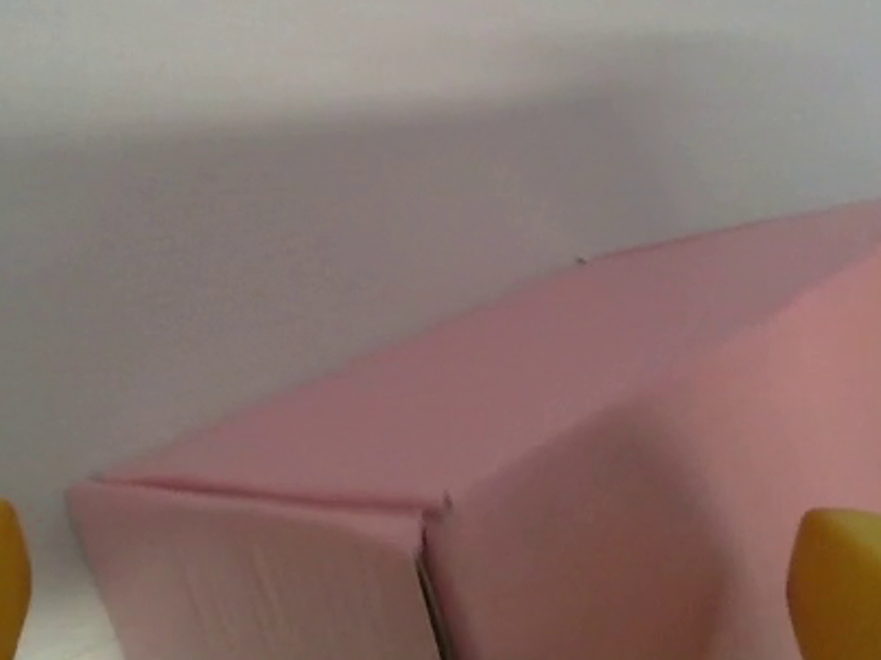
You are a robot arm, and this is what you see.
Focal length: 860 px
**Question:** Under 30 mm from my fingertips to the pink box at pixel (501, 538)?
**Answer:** Yes

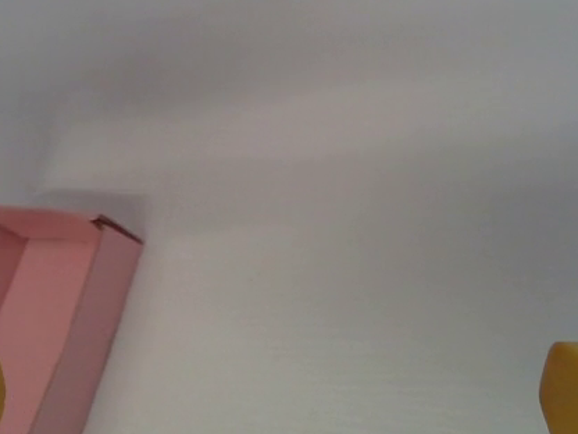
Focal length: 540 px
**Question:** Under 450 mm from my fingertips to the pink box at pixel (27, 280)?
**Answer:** Yes

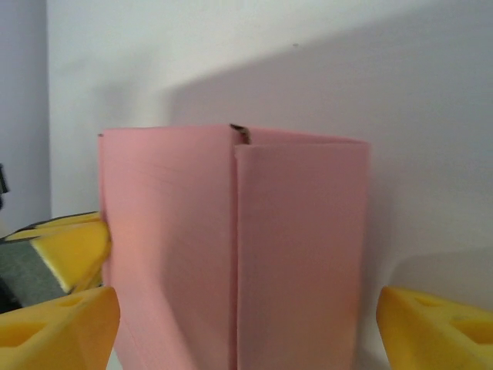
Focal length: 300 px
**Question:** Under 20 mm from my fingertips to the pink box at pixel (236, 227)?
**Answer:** No

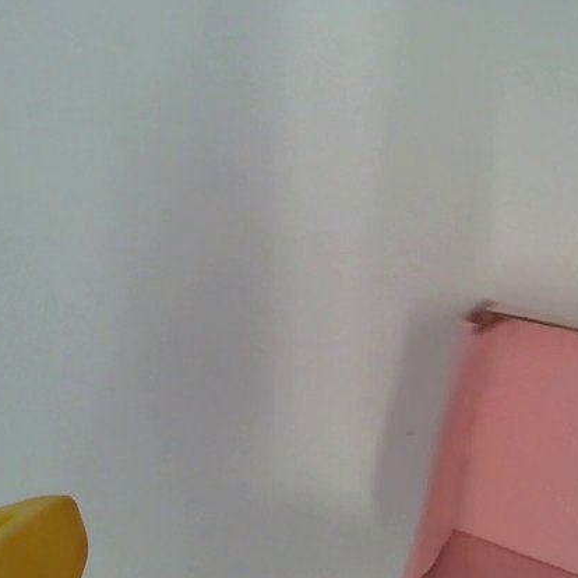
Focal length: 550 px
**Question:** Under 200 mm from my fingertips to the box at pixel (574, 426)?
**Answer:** Yes

